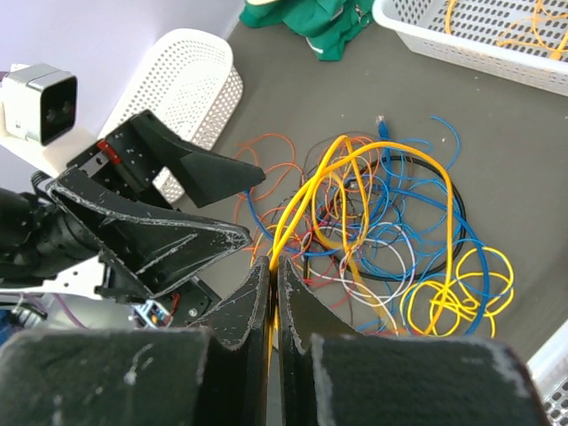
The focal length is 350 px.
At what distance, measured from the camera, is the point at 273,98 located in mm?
664

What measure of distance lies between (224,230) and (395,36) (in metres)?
0.529

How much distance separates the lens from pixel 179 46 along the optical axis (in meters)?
0.728

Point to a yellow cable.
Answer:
(311, 186)

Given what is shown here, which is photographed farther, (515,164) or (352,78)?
(352,78)

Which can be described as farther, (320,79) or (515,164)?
(320,79)

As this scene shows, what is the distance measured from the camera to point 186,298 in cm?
61.8

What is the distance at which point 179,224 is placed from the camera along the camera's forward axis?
0.224 m

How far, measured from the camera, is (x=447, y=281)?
0.453m

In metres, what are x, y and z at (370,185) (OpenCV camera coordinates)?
(0.132, -0.047, 0.531)

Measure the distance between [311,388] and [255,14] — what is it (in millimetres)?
782

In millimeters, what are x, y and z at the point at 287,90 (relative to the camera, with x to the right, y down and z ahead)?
(8, -236, 655)

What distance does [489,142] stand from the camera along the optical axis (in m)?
0.483

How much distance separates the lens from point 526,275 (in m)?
0.424

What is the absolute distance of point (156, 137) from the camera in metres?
0.297

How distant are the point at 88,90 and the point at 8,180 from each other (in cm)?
22.6

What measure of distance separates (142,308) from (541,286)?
2.102ft

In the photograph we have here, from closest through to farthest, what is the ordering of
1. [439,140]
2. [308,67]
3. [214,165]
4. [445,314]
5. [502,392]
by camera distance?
[502,392] → [214,165] → [445,314] → [439,140] → [308,67]
